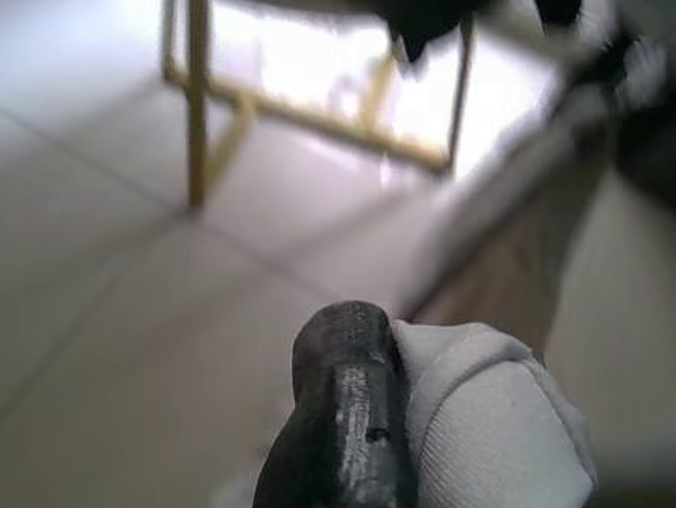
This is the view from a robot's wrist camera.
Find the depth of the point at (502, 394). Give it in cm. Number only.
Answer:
6.9
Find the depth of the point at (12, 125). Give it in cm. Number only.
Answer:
97.6
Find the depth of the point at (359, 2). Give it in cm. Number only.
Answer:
60.2
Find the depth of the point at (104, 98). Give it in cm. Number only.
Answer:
101.9
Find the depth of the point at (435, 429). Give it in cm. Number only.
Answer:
6.6
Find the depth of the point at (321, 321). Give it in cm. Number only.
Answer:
8.4
